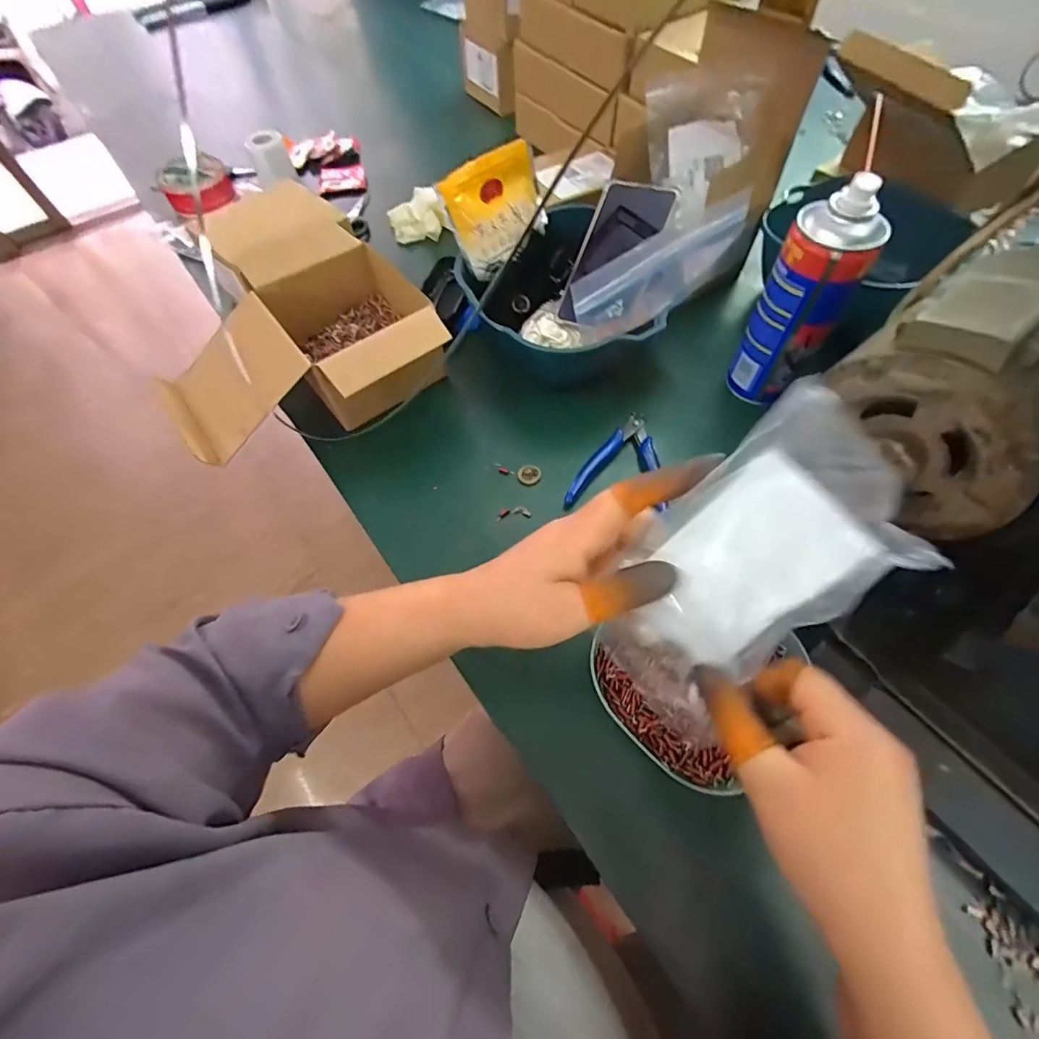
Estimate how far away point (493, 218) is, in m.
0.46
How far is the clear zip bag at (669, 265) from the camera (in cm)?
39.9
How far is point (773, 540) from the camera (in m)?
0.23
